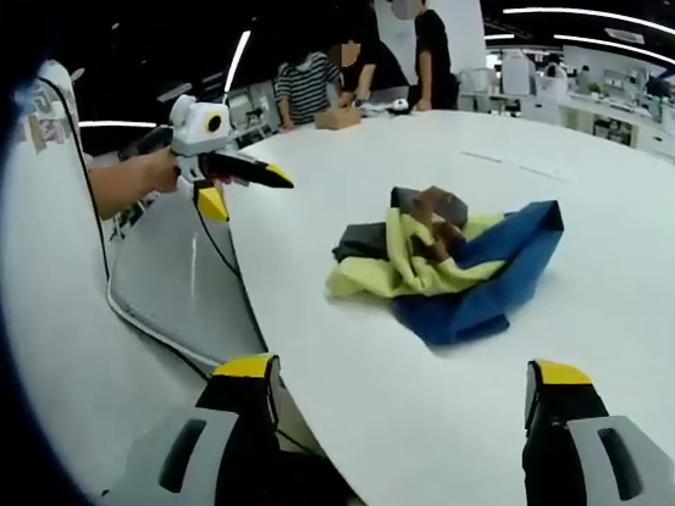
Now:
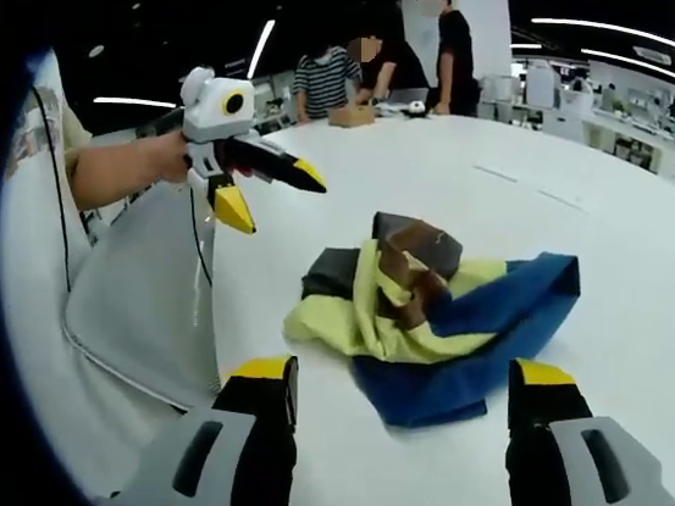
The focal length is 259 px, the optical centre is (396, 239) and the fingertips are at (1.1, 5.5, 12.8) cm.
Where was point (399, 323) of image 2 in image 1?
[430, 261]
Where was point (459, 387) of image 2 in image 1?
[485, 303]
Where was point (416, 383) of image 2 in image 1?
[449, 308]
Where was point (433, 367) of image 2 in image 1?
[462, 293]
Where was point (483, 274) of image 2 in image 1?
[487, 222]
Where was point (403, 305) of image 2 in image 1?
[433, 244]
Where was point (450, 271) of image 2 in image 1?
[462, 222]
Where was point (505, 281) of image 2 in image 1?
[505, 223]
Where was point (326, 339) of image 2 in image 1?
[369, 288]
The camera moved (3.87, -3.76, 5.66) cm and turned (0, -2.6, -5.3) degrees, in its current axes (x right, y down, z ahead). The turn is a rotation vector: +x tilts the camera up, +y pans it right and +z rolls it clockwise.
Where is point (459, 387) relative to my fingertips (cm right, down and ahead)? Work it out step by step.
Same point in image 1: (485, 303)
Lens distortion: too large to triangulate
Estimated depth ~ 15.2 cm
Right of the camera ~ 4.3 cm
Down from the camera ~ 10.1 cm
From the fingertips = (right, down, depth) - fingertips = (4.3, 10.1, 15.2) - (1.1, 5.5, 12.8) = (3.2, 4.6, 2.4) cm
Would closing now pinch that exact spot? no
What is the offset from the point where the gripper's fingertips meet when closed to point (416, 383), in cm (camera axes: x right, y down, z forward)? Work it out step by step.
Same point in image 1: (449, 308)
Lens distortion: too large to triangulate
Estimated depth ~ 16.6 cm
Right of the camera ~ 1.5 cm
Down from the camera ~ 10.4 cm
From the fingertips = (right, down, depth) - fingertips = (1.5, 10.4, 16.6) - (1.1, 5.5, 12.8) = (0.4, 4.9, 3.8) cm
Would closing now pinch that exact spot? no
